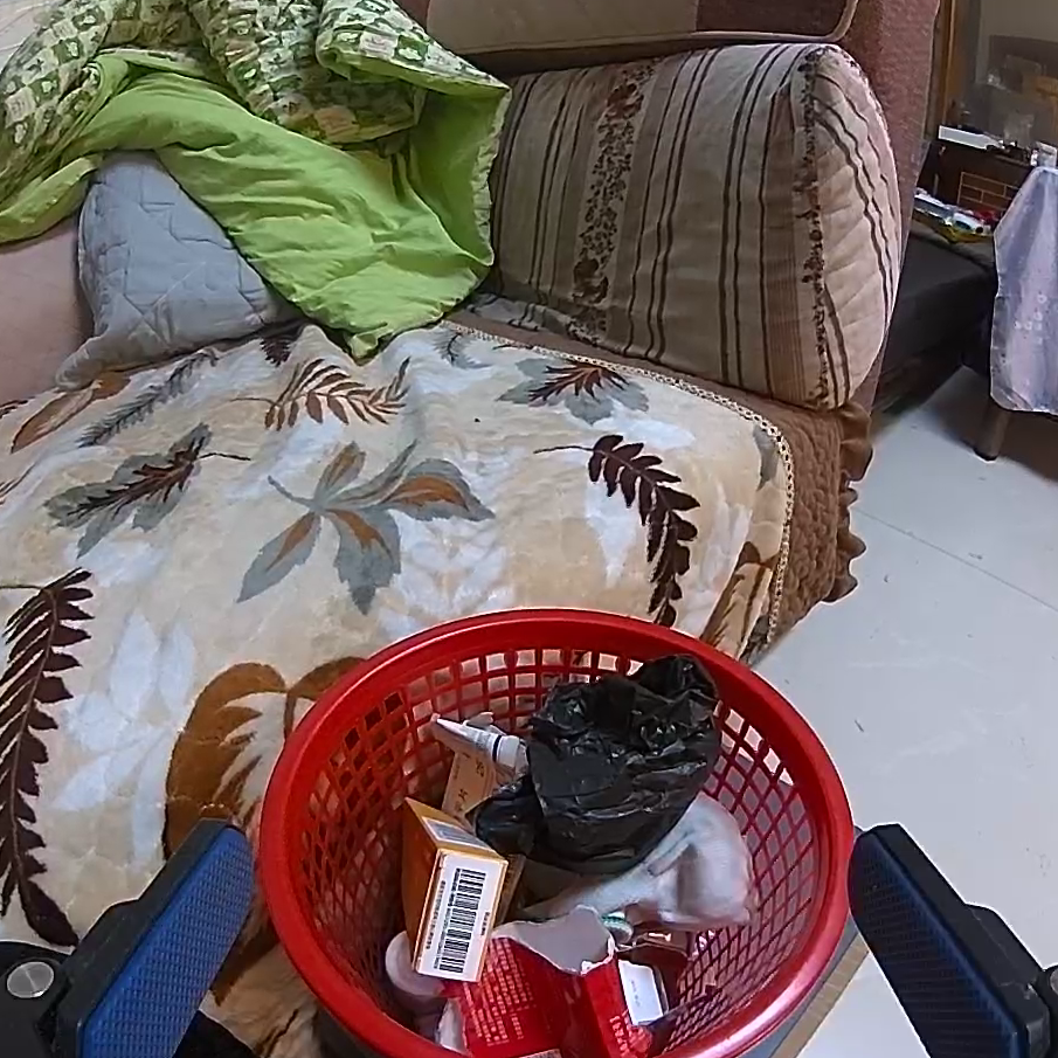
Q: Let me know whether the black plastic bag exceeds 4cm in width.
A: yes
Q: Please report the distance between the lens and the leaf-patterned blanket at (47, 642). Give it in cm.
A: 30.0cm
